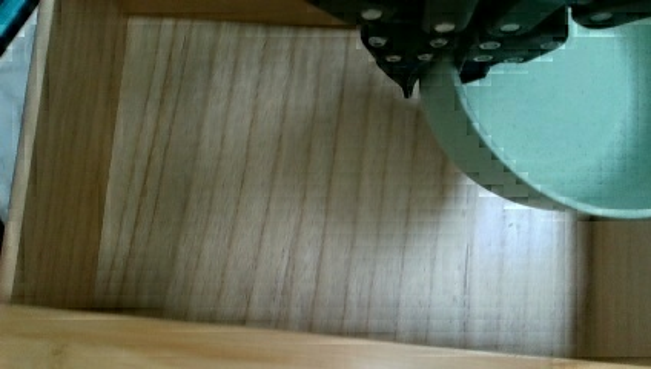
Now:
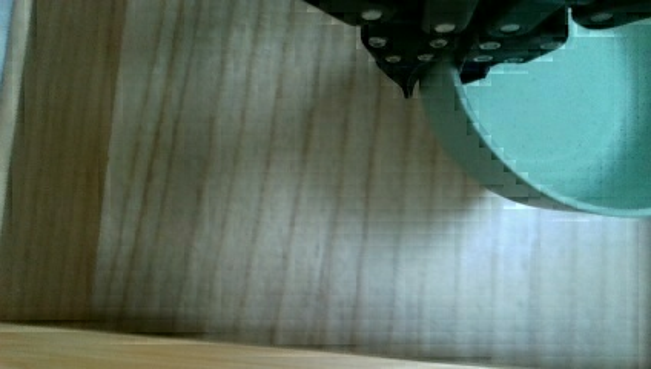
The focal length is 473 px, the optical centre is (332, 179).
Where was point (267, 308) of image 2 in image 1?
[239, 302]
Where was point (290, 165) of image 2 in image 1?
[260, 182]
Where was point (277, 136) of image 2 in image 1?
[249, 157]
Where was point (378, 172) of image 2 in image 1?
[334, 188]
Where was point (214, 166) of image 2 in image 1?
[196, 184]
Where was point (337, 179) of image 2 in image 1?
[299, 193]
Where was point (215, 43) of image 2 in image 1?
[198, 81]
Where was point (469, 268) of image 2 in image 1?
[410, 269]
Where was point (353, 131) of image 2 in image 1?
[313, 153]
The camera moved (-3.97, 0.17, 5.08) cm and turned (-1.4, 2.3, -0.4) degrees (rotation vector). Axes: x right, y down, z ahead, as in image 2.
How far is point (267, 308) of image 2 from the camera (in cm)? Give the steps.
Match in image 1: (239, 302)
Lens distortion: small
Corrected for the turn = (239, 302) rotated by (1.4, -2.3, 0.4) degrees = (219, 290)
Shift in x = 219 - 267 = -48 px
Pixels from centre = 219 - 332 = -113 px
Depth = (focal length * move right - pixels from centre * move ahead) / shift = (473 * (-3.97) - (-113) * 5.08) / (-48) = (-1877.81 - (-574.04)) / (-48) = -1303.77 / (-48) = 27.2 cm
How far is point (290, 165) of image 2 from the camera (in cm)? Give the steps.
Match in image 1: (260, 182)
Lens distortion: small
Corrected for the turn = (260, 182) rotated by (1.4, -2.3, 0.4) degrees = (240, 170)
Shift in x = 240 - 290 = -50 px
Pixels from centre = 240 - 332 = -92 px
Depth = (focal length * move right - pixels from centre * move ahead) / shift = (473 * (-3.97) - (-92) * 5.08) / (-50) = (-1877.81 - (-467.36)) / (-50) = -1410.45 / (-50) = 28.2 cm
